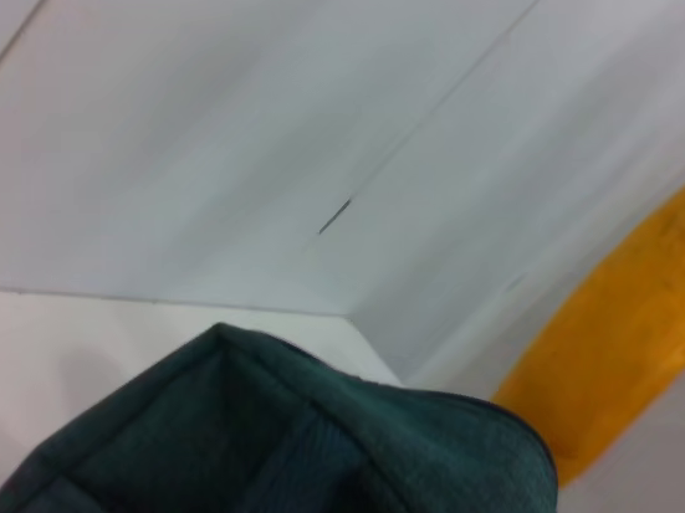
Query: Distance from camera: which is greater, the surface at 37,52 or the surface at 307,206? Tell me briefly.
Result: I'd go with the surface at 307,206.
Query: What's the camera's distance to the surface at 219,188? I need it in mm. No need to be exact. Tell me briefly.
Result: Somewhere near 542mm.
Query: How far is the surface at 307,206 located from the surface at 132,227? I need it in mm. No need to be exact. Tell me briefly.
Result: It's about 179mm.
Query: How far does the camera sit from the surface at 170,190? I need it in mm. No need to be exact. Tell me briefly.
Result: Looks like 509mm.
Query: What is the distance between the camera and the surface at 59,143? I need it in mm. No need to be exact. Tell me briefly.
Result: It's about 412mm away.
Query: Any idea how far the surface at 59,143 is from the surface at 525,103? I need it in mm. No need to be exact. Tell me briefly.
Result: ~510mm
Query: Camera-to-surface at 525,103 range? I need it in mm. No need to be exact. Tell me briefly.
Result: Close to 780mm.
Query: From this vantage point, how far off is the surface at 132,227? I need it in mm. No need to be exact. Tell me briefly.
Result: About 514mm from the camera.
